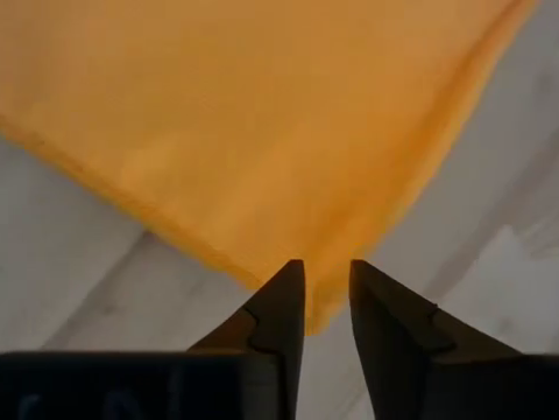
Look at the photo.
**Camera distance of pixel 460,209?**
0.190 metres

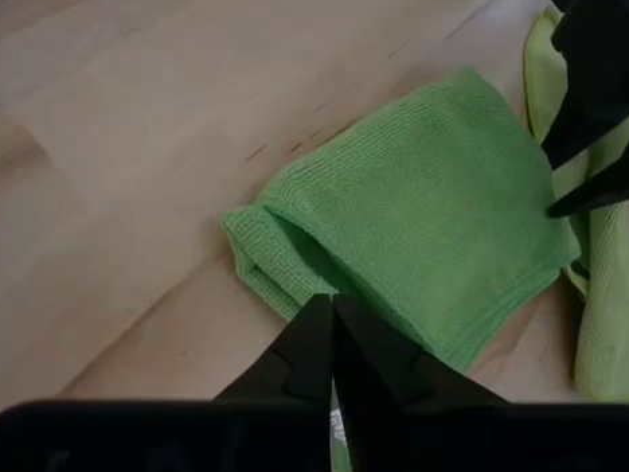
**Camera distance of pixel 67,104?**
0.167 metres

